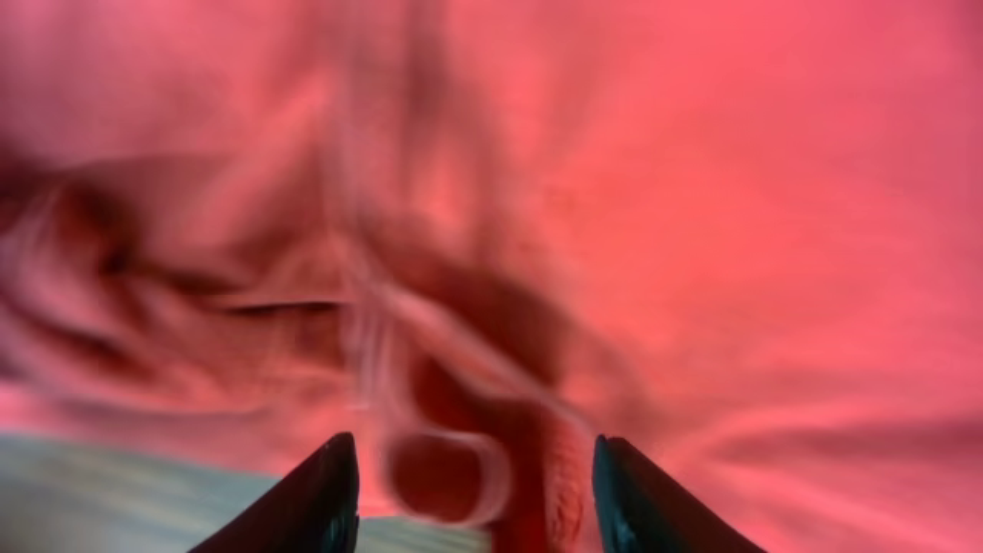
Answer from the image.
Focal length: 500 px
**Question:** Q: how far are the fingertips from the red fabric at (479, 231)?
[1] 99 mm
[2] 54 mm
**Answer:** 2

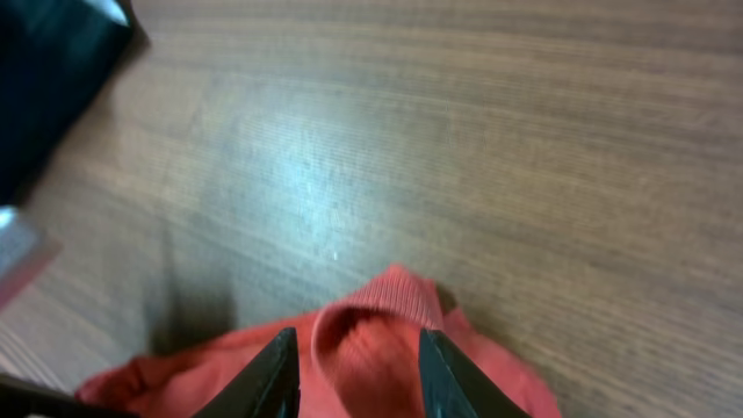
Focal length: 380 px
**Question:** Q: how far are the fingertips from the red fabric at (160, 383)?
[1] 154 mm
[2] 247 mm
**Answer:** 1

